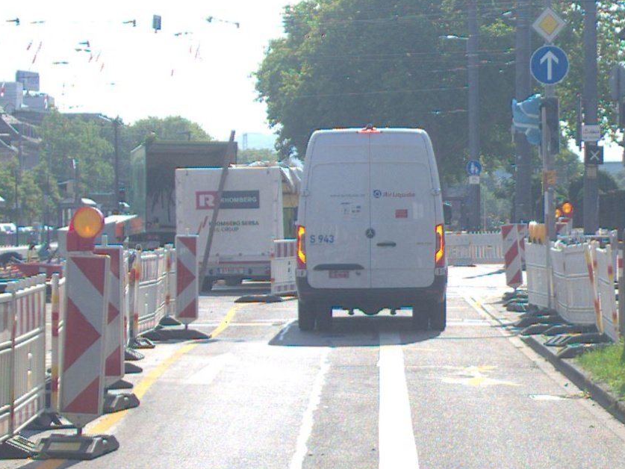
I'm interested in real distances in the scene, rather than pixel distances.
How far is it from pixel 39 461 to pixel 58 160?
1.95 m

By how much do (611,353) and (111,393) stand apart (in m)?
8.75

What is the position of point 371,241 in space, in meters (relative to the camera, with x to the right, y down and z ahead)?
(0.75, 0.09, 32.71)

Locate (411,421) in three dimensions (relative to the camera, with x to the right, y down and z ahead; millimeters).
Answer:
(734, 1374, 18889)

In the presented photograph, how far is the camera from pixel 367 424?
18.6 m

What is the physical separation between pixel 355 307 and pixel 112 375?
1668 centimetres

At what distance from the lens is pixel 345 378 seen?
23.6m

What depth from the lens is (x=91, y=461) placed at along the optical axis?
53.4 feet

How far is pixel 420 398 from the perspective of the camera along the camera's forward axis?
832 inches

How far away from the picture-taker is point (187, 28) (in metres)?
52.8

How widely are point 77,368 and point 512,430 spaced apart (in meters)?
3.18

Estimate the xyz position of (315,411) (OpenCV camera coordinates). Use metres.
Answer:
(0.02, 1.38, 20.09)

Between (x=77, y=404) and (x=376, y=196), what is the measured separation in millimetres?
14474

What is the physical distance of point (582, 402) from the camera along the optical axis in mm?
20930

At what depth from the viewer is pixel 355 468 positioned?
15685mm

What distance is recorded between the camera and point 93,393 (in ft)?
54.7

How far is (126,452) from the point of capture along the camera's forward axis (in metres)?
16.5

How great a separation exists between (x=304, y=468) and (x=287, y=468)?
143 millimetres
